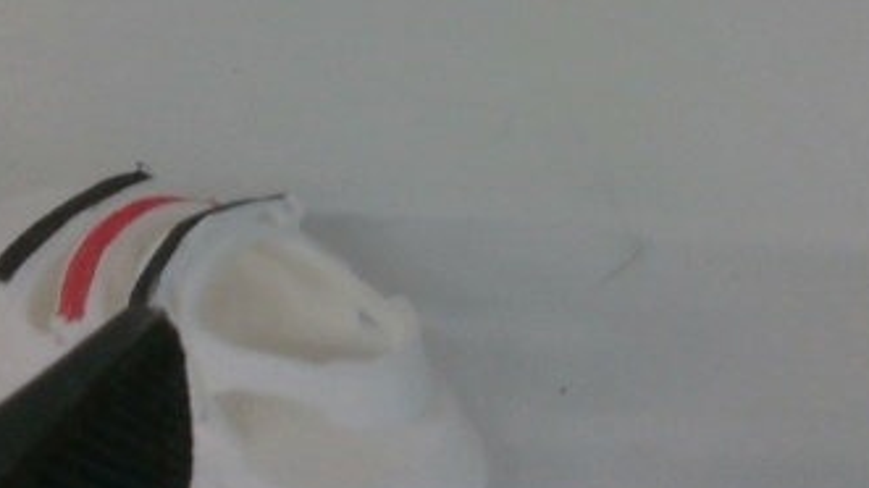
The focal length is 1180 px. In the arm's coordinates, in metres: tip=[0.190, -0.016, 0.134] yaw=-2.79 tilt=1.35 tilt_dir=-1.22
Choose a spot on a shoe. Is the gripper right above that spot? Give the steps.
Shoe: at (213, 334)
Going straight down, the gripper lands: below the picture
Gap right in the picture ≈ -0.058 m
Gap up in the picture ≈ 0.087 m
Picture right, in the arm's axes = (cos(yaw), sin(yaw)) = (cos(-2.79), sin(-2.79)) = (-0.939, -0.344)
Picture up, in the arm's axes = (-sin(yaw), cos(yaw)) = (0.344, -0.939)
Move = gap right × picture right + gap up × picture up = -0.058 × (-0.939, -0.344) + 0.087 × (0.344, -0.939) = (0.084, -0.062) m
New position = tip + move = (0.190, -0.016) + (0.084, -0.062) = (0.274, -0.078) m
Distance to move = √(0.084² + (-0.062)²) = 0.104 m
Lined up (within 0.02 m)? 0.104 ≥ 0.02, so no
